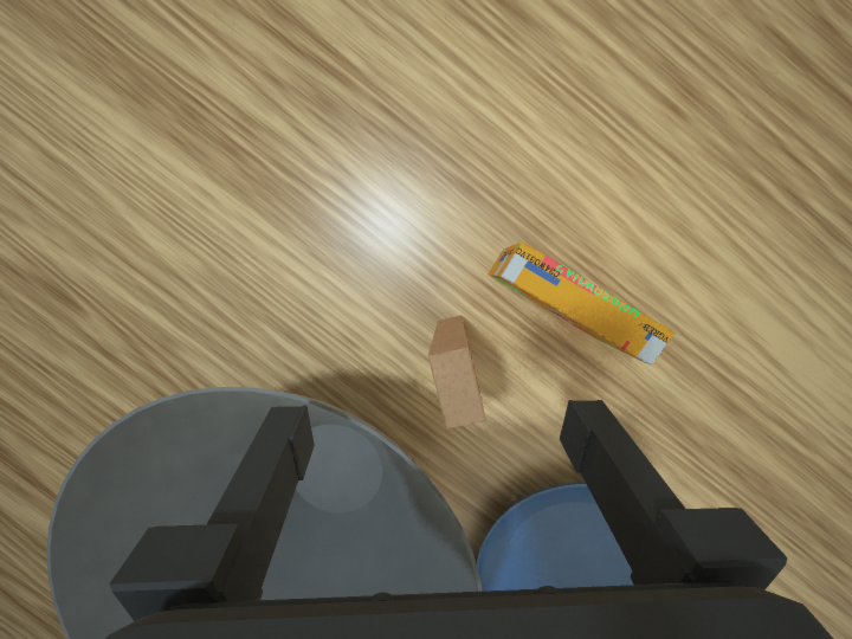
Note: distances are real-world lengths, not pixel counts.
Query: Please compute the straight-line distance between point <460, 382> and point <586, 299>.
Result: 8.7 centimeters
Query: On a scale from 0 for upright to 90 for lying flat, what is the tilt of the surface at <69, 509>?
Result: 24°
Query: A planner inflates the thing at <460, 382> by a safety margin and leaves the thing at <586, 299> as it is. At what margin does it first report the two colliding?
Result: 3.7 centimeters
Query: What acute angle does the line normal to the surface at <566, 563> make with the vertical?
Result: 0°
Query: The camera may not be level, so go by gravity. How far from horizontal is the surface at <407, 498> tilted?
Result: 56°
